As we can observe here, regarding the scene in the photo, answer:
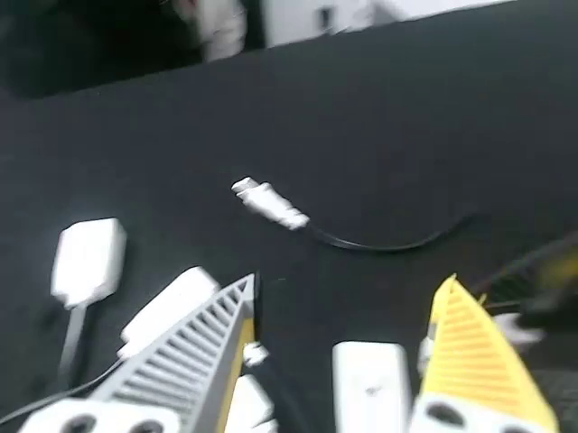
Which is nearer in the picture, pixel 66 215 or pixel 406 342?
pixel 406 342

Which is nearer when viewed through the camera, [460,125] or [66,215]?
[66,215]

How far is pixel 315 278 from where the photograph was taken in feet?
0.824

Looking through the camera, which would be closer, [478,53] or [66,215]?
[66,215]

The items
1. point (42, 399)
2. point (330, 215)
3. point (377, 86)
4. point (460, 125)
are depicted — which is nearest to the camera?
point (42, 399)

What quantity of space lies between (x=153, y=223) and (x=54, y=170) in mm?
110

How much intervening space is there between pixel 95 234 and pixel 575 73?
1.381 feet

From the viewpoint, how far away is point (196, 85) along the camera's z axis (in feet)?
1.291

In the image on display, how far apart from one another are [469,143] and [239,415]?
25.6 cm

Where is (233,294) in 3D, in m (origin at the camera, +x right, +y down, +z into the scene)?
(-0.013, 0.023, 0.113)

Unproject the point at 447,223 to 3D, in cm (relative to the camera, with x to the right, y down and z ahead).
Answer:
(11.1, 0.8, 27.1)

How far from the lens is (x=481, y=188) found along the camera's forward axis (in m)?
0.289

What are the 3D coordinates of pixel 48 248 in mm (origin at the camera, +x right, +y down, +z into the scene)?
(-158, 25, 281)

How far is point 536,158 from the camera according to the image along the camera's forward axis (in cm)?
30.4

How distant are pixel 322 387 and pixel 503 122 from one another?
10.10 inches

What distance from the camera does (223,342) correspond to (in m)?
0.093

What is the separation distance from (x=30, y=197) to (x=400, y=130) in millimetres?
294

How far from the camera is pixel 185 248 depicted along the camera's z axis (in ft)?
0.893

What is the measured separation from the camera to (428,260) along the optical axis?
25.5cm

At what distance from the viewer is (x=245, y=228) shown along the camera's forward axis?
0.279 meters

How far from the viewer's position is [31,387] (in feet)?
0.729

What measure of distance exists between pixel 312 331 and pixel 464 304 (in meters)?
0.137

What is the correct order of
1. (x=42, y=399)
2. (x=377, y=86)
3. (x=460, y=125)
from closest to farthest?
(x=42, y=399)
(x=460, y=125)
(x=377, y=86)
